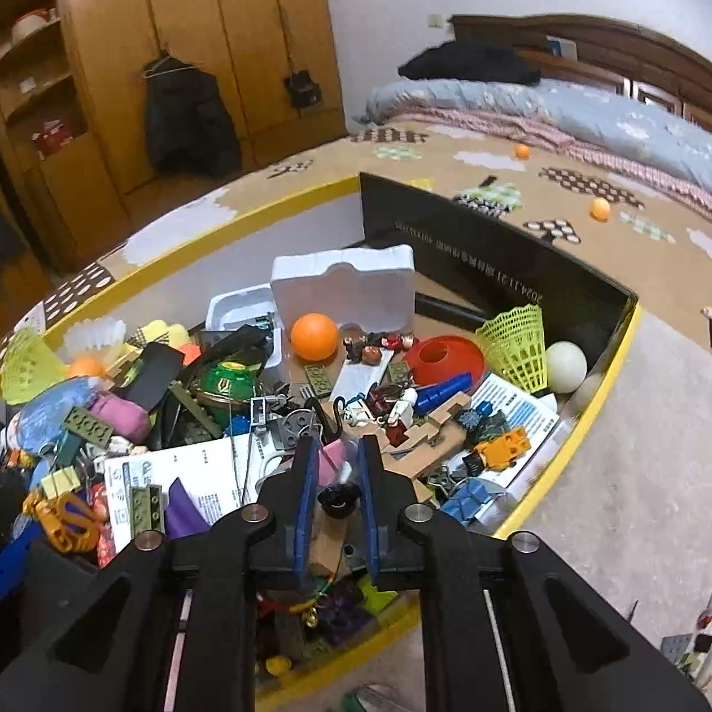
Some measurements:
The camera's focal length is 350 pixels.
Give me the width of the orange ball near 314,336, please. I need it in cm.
3.8 cm, roughly.
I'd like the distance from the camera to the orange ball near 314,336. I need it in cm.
Approximately 26.9 cm.
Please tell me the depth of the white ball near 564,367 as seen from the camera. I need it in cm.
About 21.6 cm.
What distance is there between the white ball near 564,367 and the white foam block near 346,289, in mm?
The distance is about 178 mm.
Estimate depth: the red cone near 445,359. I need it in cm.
I'd say 23.5 cm.
